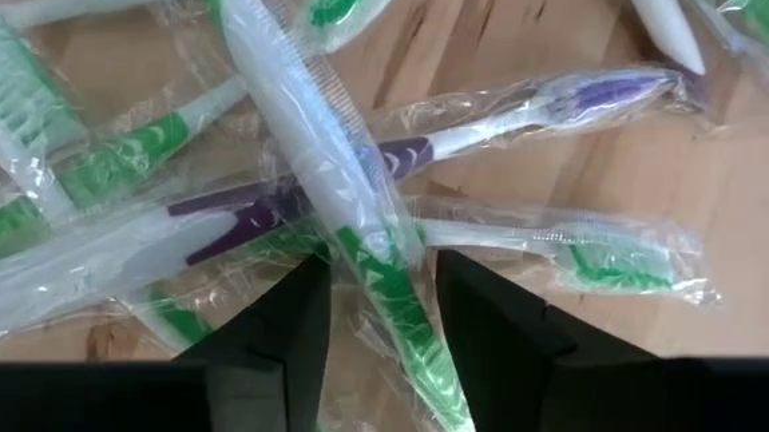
If a tool must reach the purple-handled toothbrush at x=475, y=125 from the side facing the wrapped green-and-white toothbrush at x=313, y=163, is that right or left, from the camera's view?

left

For someone opposite the camera, to bring the purple-handled toothbrush at x=475, y=125 closer to the wrapped green-and-white toothbrush at x=313, y=163, should I say move it to your right or left?

right

